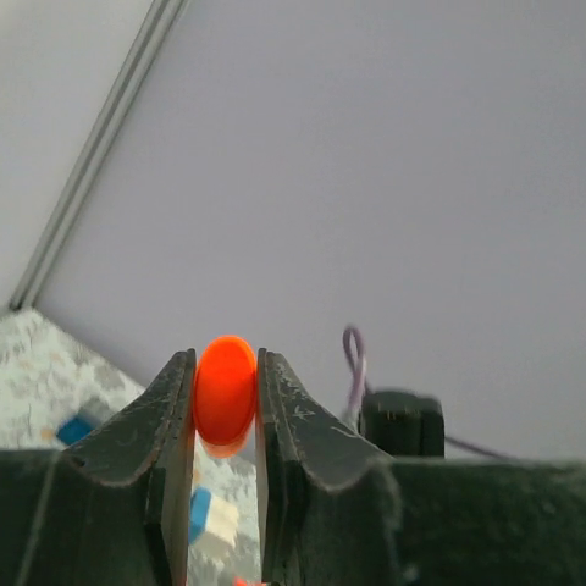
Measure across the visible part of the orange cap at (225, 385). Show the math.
True size ≈ 2.9 cm
Edge pixels: (225, 336), (225, 457)
Size in the image = 457 - 336 = 121 px
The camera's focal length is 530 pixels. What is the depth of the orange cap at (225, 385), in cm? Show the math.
Depth = focal length · true size / size in the image = 530 · 2.9 / 121 = 12.7 cm
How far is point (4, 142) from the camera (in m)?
0.605
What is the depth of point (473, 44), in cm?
65.6
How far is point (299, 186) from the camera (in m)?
0.742
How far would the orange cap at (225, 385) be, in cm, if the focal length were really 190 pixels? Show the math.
Depth = focal length · true size / size in the image = 190 · 2.9 / 121 = 4.6 cm
